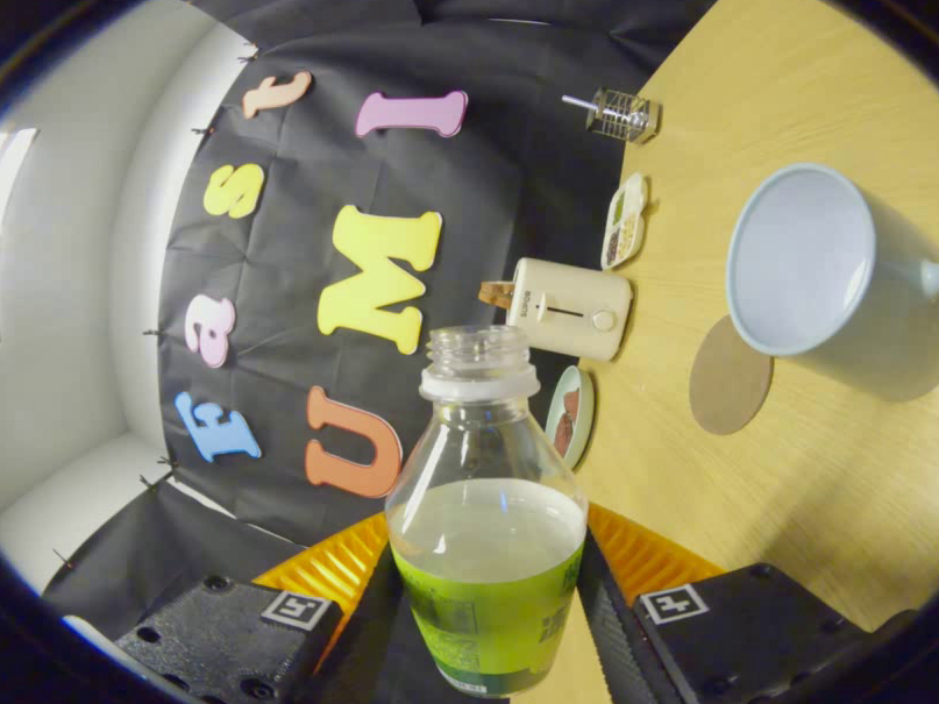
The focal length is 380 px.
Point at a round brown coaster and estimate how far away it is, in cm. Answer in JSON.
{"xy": [728, 378], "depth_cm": 25.1}
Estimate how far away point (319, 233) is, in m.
0.811
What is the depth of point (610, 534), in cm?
10.8
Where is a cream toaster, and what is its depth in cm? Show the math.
Location: (573, 307)
Opposite edges: (509, 299), (627, 321)
Span in pixels = √((627 - 509)² + (321 - 299)²) = 120 px
True span ≈ 16.0 cm
Distance = focal length · true span / span in pixels = 380 · 16.0 / 120 = 50.7 cm
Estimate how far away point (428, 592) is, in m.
0.090
